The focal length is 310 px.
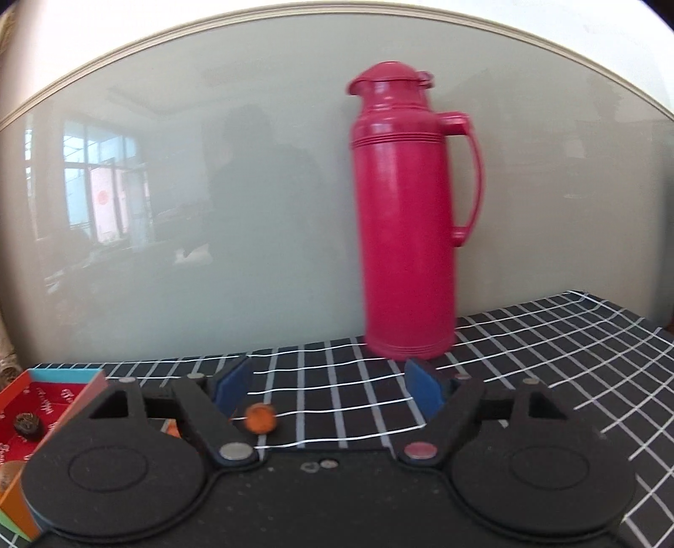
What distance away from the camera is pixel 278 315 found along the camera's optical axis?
0.488 m

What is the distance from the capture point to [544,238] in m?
0.500

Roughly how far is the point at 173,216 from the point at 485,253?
1.702 ft

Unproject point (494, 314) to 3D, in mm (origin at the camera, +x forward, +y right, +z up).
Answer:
(486, 280, -47)

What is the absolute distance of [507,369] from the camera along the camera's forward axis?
1.090ft

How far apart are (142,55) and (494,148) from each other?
24.85 inches

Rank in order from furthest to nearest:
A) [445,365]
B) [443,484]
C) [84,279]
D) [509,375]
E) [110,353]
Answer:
[110,353] > [84,279] > [445,365] > [509,375] > [443,484]

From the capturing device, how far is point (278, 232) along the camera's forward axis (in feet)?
1.500

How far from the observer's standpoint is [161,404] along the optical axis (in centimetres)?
7.9

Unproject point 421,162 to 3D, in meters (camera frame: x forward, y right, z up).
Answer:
(0.332, 0.105, 0.144)

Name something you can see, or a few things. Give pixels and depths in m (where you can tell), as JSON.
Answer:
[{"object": "box", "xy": [17, 507]}, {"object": "tall pink thermos", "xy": [406, 210], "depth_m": 0.352}]

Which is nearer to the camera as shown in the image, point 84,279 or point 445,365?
point 445,365

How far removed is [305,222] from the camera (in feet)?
1.500

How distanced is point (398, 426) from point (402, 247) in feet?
0.668

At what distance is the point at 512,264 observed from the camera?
0.505m

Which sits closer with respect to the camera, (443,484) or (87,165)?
(443,484)

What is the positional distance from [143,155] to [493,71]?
62.1cm

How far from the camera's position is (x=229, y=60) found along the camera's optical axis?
375mm
